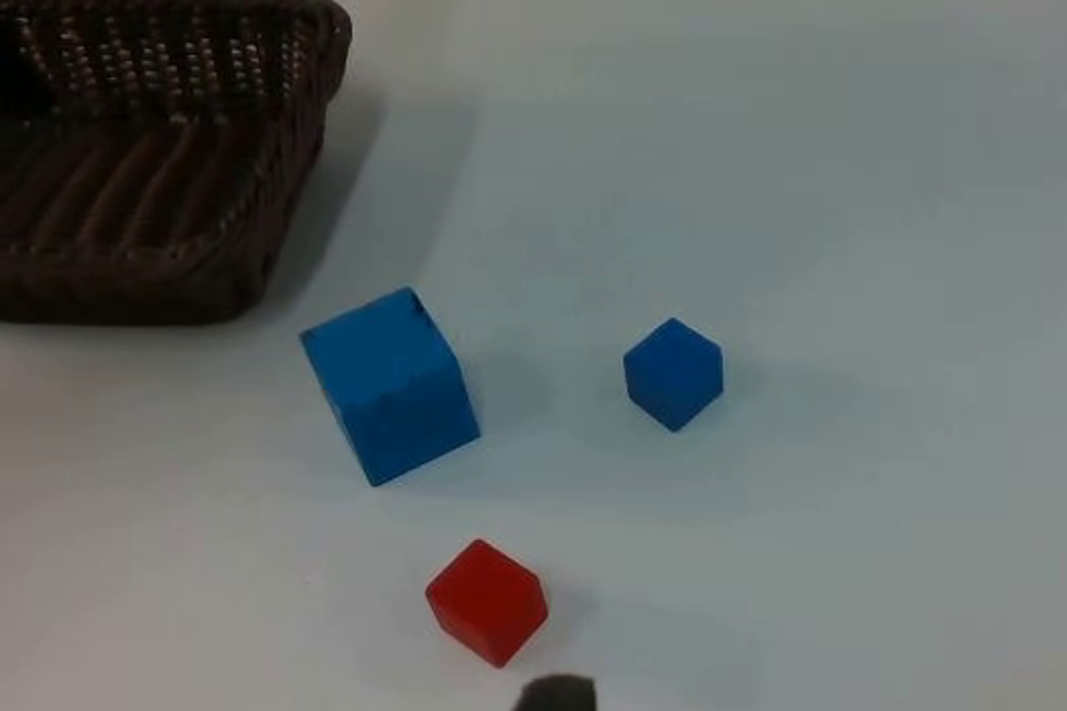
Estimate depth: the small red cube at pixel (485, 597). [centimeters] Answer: Roughly 43.3 centimeters from the viewpoint.
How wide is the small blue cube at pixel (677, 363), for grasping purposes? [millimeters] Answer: 41 millimeters, roughly.
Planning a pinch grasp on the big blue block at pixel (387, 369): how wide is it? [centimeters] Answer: My estimate is 4.9 centimeters.
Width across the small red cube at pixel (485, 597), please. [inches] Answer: Roughly 1.5 inches.
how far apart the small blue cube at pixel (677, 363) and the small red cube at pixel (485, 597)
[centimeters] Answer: My estimate is 12.6 centimeters.
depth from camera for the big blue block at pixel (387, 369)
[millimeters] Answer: Maybe 475 millimeters.
